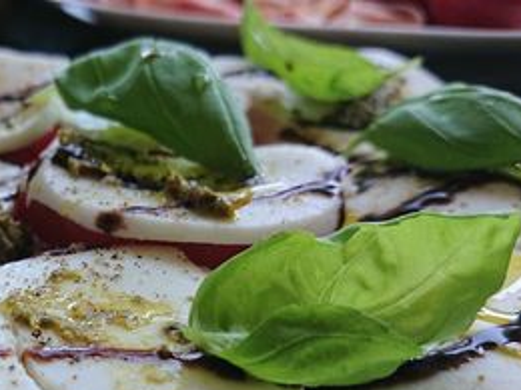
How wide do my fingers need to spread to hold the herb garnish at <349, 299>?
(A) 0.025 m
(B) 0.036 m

A

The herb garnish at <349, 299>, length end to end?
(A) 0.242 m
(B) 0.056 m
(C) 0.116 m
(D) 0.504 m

B

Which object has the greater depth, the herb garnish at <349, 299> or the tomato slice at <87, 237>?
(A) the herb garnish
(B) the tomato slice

B

